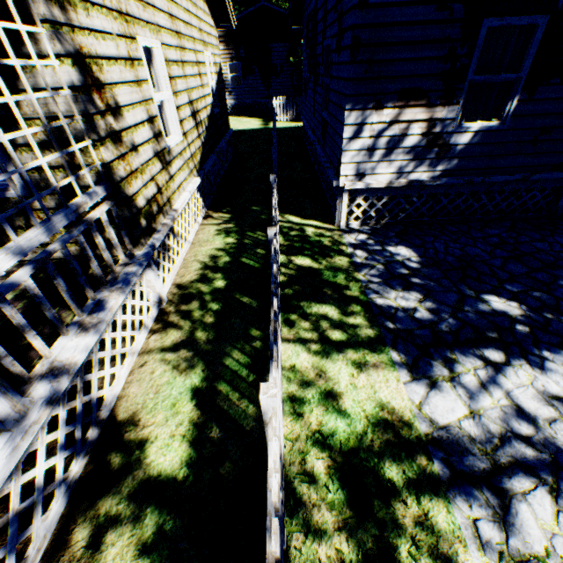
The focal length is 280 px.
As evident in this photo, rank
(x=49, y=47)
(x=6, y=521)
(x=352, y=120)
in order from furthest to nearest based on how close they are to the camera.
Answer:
1. (x=352, y=120)
2. (x=49, y=47)
3. (x=6, y=521)

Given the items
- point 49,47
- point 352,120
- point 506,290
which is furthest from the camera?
point 352,120

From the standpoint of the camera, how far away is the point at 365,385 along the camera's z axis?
11.2 feet

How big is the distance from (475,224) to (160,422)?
7.33 meters

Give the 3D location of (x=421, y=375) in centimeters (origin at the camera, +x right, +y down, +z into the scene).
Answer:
(173, 116, 348)

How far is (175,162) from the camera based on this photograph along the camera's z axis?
18.2ft

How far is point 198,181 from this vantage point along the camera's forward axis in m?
6.64

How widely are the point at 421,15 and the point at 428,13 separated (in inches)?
4.2

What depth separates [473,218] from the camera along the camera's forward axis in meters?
6.63

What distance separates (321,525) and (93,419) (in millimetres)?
2517

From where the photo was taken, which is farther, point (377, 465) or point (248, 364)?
point (248, 364)

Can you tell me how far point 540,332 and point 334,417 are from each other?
3.23 metres

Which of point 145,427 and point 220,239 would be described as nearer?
point 145,427

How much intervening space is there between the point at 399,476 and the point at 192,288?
405 centimetres

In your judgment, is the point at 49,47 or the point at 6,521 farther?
the point at 49,47

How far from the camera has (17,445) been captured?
6.50 ft

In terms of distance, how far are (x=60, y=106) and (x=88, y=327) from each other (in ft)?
7.72

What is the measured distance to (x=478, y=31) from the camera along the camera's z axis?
4559mm

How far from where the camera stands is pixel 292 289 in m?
4.93

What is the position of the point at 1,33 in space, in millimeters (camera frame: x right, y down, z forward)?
(-2183, -1929, 2193)

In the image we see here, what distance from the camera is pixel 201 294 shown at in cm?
495

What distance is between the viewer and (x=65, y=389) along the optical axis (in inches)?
105

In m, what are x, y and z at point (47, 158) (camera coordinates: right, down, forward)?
(-2.13, -1.11, 2.55)
